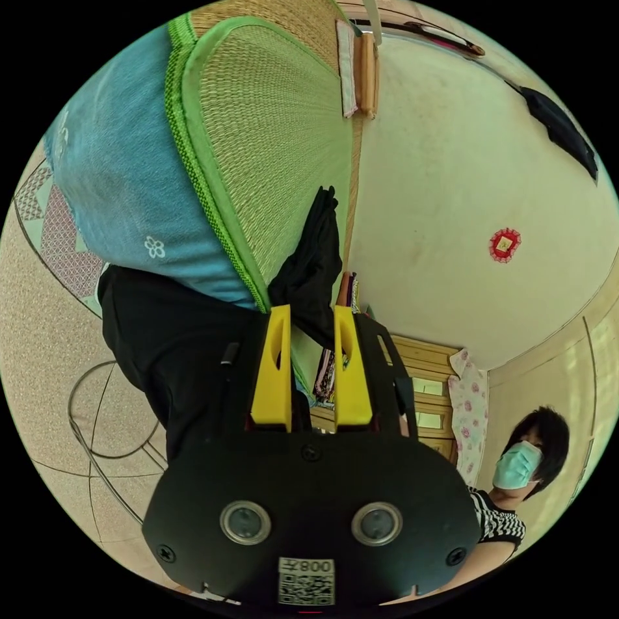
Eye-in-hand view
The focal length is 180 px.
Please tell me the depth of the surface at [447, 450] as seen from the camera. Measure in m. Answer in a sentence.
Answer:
The depth is 1.39 m.
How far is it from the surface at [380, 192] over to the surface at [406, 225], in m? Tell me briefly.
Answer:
About 0.31 m, straight-line.
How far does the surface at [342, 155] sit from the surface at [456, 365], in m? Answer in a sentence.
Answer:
I'd say 2.67 m.
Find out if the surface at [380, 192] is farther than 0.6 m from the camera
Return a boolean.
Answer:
True
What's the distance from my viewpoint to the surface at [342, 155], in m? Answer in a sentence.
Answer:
It's about 0.49 m away.
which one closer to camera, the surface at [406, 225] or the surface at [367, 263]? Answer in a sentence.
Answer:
The surface at [406, 225] is in front.
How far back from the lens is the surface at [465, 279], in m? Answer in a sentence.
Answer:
It's about 1.26 m away.
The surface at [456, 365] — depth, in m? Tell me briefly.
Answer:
About 1.91 m from the camera.
